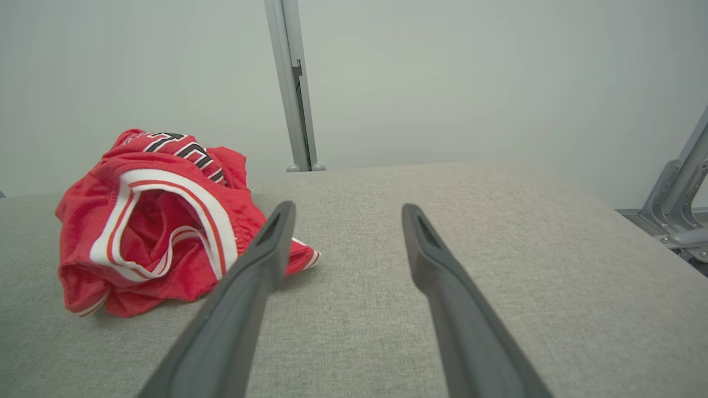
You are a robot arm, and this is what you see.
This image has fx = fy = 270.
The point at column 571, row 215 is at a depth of 0.304 m.
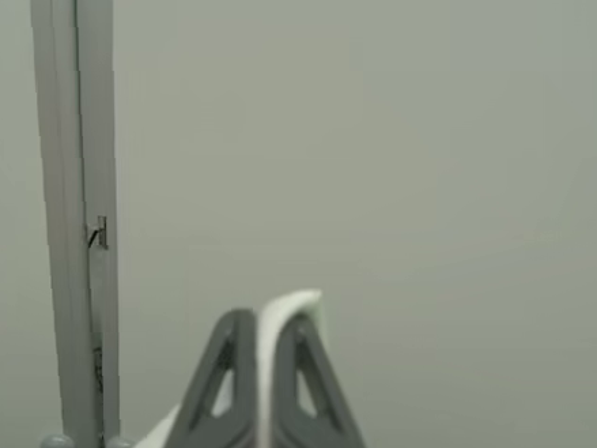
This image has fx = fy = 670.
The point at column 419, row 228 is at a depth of 0.649 m.
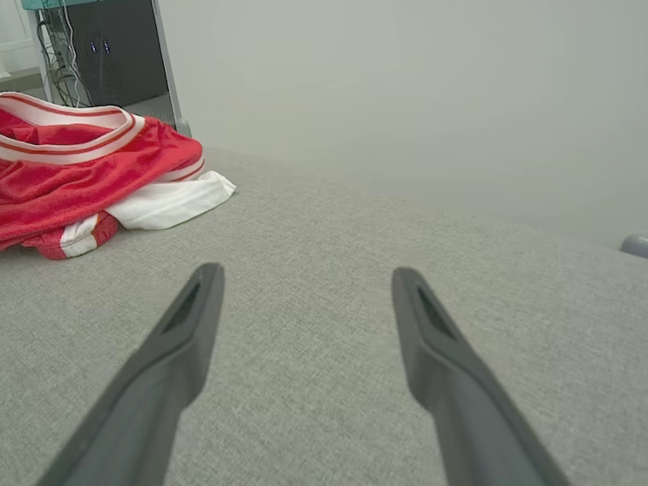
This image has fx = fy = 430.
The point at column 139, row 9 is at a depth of 1.922 m.
